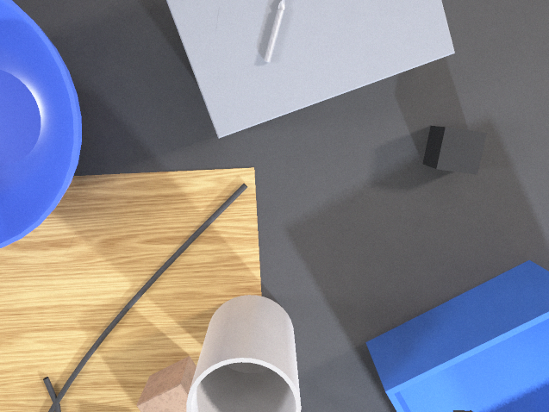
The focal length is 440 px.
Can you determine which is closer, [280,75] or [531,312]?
[280,75]

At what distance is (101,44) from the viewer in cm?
32.4

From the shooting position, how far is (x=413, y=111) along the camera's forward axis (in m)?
0.335

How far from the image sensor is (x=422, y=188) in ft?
1.142

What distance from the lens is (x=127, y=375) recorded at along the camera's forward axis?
380mm

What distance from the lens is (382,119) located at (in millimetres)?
337

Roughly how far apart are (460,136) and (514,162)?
0.221ft

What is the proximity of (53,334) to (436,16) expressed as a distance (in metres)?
0.370

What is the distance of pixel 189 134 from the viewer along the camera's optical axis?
0.338 meters

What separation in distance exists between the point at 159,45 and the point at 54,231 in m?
0.167

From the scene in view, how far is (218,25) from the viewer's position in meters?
0.249

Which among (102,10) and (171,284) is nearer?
(102,10)

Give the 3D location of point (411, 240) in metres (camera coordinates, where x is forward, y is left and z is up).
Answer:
(0.357, -0.110, -0.027)

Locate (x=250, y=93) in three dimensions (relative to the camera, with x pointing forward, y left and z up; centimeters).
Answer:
(25.7, 1.4, 6.5)

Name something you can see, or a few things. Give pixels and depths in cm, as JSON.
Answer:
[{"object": "box", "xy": [302, 51], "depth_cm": 25.2}, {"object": "mug", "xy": [247, 341], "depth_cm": 29.2}]

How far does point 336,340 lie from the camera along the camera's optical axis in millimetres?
375

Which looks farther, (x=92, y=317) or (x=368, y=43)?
(x=92, y=317)

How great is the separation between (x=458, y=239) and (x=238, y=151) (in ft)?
0.619
